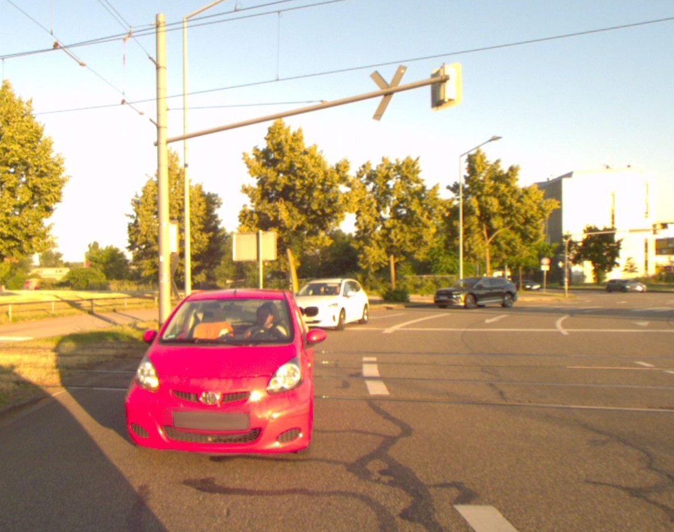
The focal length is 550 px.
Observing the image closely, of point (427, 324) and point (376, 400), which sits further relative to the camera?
point (427, 324)

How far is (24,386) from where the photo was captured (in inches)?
312

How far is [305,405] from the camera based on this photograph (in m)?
4.70

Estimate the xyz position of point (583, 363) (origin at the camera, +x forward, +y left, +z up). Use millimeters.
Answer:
(11291, -4226, -1797)

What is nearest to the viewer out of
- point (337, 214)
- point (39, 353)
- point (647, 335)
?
point (39, 353)

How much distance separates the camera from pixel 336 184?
82.6ft

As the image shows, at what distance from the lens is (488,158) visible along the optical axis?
42.3 metres

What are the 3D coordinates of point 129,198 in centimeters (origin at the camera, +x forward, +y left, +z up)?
(3097, 1249, 407)

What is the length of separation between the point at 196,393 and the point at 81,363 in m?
7.02

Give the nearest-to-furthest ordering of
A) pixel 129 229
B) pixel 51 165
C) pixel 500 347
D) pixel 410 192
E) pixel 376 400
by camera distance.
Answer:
1. pixel 376 400
2. pixel 500 347
3. pixel 51 165
4. pixel 129 229
5. pixel 410 192

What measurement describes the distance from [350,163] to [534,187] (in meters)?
19.4

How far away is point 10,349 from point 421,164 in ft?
90.4

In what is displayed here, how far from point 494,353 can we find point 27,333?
1344 centimetres

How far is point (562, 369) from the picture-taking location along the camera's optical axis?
34.6 feet

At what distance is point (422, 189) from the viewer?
35.1 meters

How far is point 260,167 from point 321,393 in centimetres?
1967

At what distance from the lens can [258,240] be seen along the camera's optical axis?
21.6m

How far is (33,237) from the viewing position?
68.5 ft

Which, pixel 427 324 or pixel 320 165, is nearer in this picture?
pixel 427 324

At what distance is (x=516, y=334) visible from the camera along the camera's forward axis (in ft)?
54.6

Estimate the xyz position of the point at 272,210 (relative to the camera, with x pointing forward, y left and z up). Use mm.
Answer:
(26149, 3280, 2635)

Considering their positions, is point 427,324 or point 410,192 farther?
point 410,192

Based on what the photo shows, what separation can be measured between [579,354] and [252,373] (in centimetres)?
936
